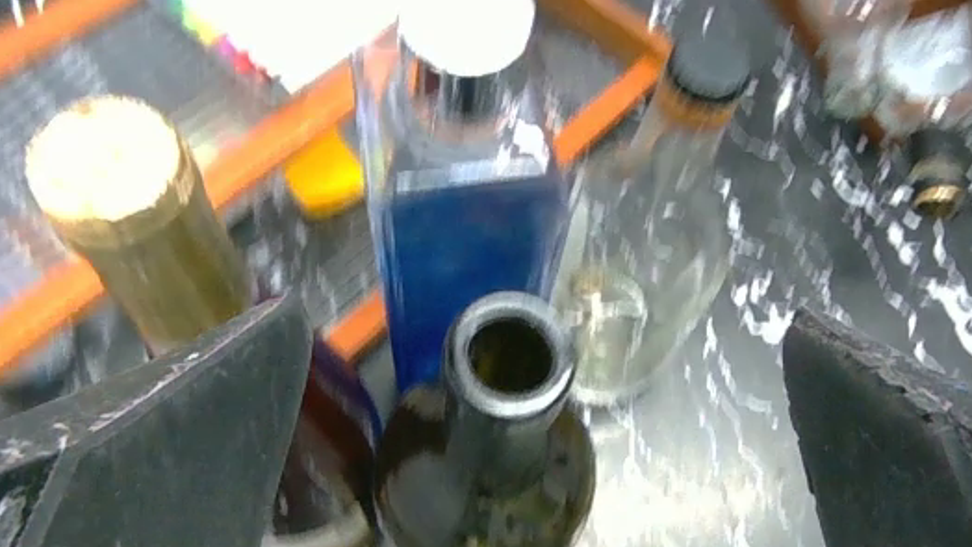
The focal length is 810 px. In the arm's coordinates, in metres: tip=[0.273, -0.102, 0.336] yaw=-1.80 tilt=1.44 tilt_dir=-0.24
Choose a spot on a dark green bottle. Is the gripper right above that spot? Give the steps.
Dark green bottle: at (486, 477)
Where the gripper would land: (520, 389)
Error right in the picture ≈ -0.005 m
Error up in the picture ≈ -0.009 m
Picture right, in the arm's axes = (cos(yaw), sin(yaw)) = (cos(-1.80), sin(-1.80)) = (-0.227, -0.974)
Picture up, in the arm's axes = (-sin(yaw), cos(yaw)) = (0.974, -0.227)
Move = error right × picture right + error up × picture up = -0.005 × (-0.227, -0.974) + (-0.009) × (0.974, -0.227) = (-0.008, 0.007) m
Target = tip + move = (0.273, -0.102) + (-0.008, 0.007) = (0.265, -0.095) m
Distance to move = √((-0.008)² + 0.007²) = 0.011 m
Lined up (within 0.02 m)? 0.011 < 0.02, so yes
